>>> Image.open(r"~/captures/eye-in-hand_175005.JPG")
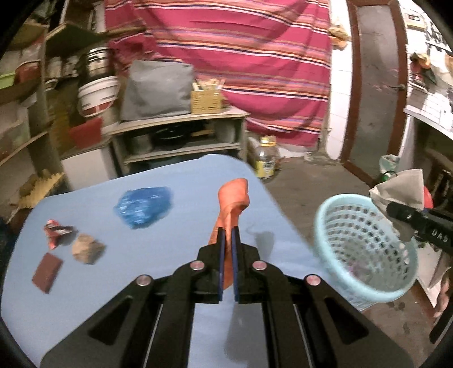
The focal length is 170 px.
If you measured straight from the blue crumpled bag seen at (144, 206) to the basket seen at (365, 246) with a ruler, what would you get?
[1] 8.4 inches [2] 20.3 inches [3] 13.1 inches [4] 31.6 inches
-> [2] 20.3 inches
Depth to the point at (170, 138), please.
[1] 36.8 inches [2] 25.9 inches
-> [1] 36.8 inches
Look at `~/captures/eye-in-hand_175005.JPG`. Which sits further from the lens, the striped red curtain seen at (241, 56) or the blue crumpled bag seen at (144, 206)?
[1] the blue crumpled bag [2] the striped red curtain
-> [2] the striped red curtain
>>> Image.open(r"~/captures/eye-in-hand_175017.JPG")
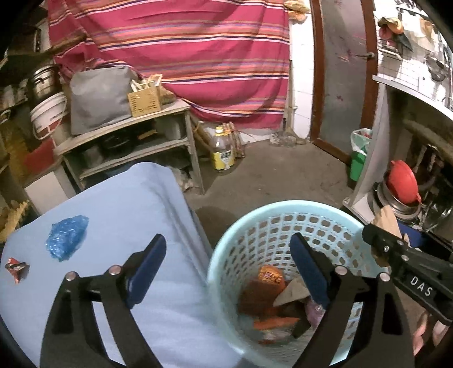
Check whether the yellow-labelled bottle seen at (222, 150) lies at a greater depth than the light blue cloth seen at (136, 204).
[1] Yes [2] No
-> [1] Yes
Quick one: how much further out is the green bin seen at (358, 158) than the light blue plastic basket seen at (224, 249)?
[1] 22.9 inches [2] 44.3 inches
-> [1] 22.9 inches
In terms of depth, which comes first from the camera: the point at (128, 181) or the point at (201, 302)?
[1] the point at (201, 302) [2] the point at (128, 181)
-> [1] the point at (201, 302)
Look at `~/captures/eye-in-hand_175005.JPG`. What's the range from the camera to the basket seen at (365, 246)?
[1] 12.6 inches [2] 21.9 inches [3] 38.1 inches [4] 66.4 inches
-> [1] 12.6 inches
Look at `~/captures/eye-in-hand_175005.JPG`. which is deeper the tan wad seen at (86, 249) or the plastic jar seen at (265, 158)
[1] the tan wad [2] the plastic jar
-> [2] the plastic jar
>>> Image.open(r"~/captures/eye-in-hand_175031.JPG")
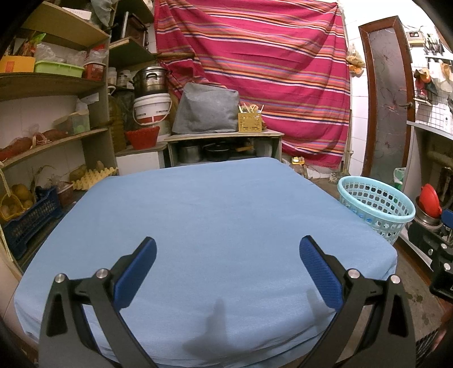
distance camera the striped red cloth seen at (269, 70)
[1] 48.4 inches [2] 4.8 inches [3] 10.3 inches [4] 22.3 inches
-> [1] 48.4 inches
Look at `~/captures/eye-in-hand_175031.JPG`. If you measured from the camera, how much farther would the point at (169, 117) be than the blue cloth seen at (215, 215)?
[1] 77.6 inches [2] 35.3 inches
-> [2] 35.3 inches
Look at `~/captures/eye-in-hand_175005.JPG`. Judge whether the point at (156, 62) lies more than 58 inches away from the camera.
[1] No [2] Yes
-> [1] No
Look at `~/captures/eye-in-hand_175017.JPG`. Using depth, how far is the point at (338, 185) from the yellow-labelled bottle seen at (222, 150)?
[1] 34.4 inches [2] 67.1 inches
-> [1] 34.4 inches
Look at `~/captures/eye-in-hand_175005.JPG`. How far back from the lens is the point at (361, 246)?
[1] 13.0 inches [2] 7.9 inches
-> [1] 13.0 inches
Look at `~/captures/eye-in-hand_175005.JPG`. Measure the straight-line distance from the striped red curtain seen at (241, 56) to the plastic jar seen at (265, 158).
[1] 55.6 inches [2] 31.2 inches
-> [2] 31.2 inches
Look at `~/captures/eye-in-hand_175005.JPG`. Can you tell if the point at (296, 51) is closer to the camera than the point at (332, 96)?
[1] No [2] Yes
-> [2] Yes
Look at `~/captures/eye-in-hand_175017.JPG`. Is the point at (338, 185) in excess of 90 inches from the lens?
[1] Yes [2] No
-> [2] No
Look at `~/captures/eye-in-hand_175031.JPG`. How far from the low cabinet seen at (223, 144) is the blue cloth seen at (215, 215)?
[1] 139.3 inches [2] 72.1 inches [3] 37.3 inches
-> [3] 37.3 inches
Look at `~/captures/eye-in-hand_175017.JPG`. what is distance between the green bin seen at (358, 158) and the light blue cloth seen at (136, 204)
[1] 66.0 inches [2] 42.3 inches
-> [2] 42.3 inches
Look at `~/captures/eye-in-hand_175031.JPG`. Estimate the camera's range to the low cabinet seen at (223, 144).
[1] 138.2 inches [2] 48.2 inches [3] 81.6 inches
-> [2] 48.2 inches
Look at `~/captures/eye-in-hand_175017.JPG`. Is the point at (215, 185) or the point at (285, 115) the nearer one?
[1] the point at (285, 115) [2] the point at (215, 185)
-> [2] the point at (215, 185)
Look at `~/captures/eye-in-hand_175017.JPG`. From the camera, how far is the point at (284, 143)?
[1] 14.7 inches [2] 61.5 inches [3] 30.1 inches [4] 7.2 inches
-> [2] 61.5 inches
